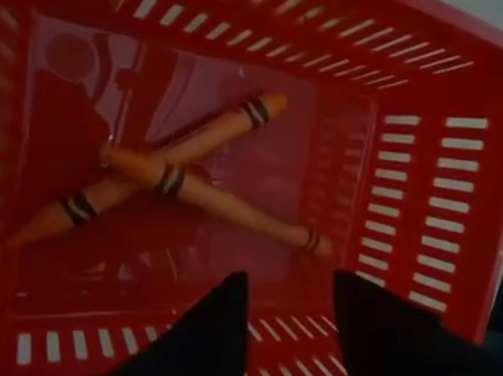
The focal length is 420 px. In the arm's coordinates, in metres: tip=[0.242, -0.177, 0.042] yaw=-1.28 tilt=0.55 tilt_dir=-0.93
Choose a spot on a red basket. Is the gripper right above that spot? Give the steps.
Red basket: pixel (56, 65)
Spot straight below the gripper: (217, 247)
Gap right in the image ~ -0.048 m
Gap up in the image ~ 0.058 m
Image right, in the arm's axes = (cos(yaw), sin(yaw)) = (cos(-1.28), sin(-1.28)) = (0.287, -0.958)
Image up, in the arm's axes = (-sin(yaw), cos(yaw)) = (0.958, 0.287)
Move = gap right * image right + gap up * image up = -0.048 * (0.287, -0.958) + 0.058 * (0.958, 0.287) = (0.042, 0.063) m
New position = tip + move = (0.242, -0.177) + (0.042, 0.063) = (0.284, -0.114) m
Distance to move = sqrt(0.042**2 + 0.063**2) = 0.076 m
Lined up (within 0.02 m)? 0.076 >= 0.02, so no
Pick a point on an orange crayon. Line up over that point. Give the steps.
Orange crayon: pixel (164, 177)
Spot straight below the gripper: (217, 247)
Gap right in the image ~ -0.022 m
Gap up in the image ~ 0.027 m
Image right, in the arm's axes = (cos(yaw), sin(yaw)) = (cos(-1.28), sin(-1.28)) = (0.287, -0.958)
Image up, in the arm's axes = (-sin(yaw), cos(yaw)) = (0.958, 0.287)
Move = gap right * image right + gap up * image up = -0.022 * (0.287, -0.958) + 0.027 * (0.958, 0.287) = (0.020, 0.029) m
New position = tip + move = (0.242, -0.177) + (0.020, 0.029) = (0.262, -0.148) m
Distance to move = sqrt(0.020**2 + 0.029**2) = 0.035 m
Lined up already (within 0.02 m)? 0.035 >= 0.02, so no
